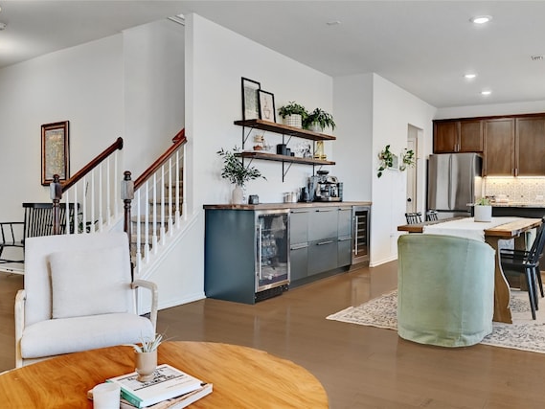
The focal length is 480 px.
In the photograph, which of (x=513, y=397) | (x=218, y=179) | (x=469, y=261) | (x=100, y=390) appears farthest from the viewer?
(x=218, y=179)

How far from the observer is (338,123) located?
7.44m

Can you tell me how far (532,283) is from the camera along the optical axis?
4.21m

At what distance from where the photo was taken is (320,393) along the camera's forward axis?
1533 mm

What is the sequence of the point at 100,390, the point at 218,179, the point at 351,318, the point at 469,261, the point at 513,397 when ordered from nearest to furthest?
the point at 100,390
the point at 513,397
the point at 469,261
the point at 351,318
the point at 218,179

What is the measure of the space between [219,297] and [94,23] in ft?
10.6

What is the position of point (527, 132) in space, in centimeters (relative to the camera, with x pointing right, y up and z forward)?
(476, 134, 889)

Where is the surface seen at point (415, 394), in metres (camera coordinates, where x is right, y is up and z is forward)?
(0.77, -1.03, 2.59)

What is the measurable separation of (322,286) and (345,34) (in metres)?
2.92

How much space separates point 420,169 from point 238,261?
5.63 meters

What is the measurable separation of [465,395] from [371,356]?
29.2 inches

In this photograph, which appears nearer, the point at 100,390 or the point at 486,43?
the point at 100,390

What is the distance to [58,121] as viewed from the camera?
6.35 m

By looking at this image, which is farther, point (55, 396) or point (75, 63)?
point (75, 63)

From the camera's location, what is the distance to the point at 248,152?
5.39m

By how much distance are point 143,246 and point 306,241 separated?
1.85 meters

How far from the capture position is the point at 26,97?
679 centimetres

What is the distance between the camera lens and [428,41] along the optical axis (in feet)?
18.4

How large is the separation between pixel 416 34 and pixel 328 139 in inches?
79.6

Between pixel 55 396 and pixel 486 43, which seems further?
pixel 486 43

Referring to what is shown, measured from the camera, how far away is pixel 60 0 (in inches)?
180

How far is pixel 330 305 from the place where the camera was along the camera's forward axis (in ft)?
15.6

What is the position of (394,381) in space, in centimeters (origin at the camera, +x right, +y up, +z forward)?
(71, -103, 277)
